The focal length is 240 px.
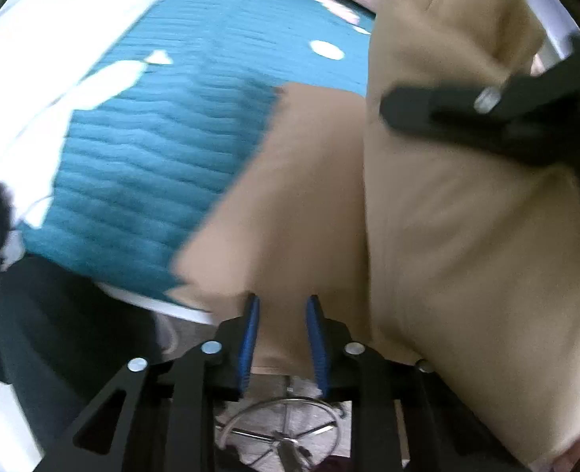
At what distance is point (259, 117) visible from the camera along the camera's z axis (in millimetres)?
218

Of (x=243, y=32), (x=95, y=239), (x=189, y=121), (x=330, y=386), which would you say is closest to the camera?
(x=330, y=386)

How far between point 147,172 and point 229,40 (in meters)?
0.203

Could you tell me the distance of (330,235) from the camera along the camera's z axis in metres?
0.149

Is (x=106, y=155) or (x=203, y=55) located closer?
(x=106, y=155)

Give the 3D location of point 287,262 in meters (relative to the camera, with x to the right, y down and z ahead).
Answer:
(-0.001, 0.015, 0.141)

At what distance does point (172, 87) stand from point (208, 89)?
40 millimetres

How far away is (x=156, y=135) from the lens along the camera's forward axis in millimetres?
185

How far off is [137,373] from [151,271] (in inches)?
5.05

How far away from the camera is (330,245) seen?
5.81 inches

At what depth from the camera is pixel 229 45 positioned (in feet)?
0.735

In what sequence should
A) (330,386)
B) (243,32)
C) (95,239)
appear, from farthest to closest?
(243,32)
(95,239)
(330,386)

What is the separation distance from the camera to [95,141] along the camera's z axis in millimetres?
164

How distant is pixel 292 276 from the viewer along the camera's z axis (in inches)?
5.50

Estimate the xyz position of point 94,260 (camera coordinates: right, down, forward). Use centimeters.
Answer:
(-16.7, 2.0, 15.7)

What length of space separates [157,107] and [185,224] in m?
0.125

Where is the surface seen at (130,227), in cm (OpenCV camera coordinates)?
(-13.1, -0.7, 16.8)

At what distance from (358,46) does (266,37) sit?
0.519 ft

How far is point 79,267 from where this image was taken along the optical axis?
5.93 inches

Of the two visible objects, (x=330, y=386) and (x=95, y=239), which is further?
(x=95, y=239)

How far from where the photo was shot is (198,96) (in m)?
0.203

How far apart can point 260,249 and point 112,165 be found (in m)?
0.161

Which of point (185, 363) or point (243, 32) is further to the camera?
point (243, 32)
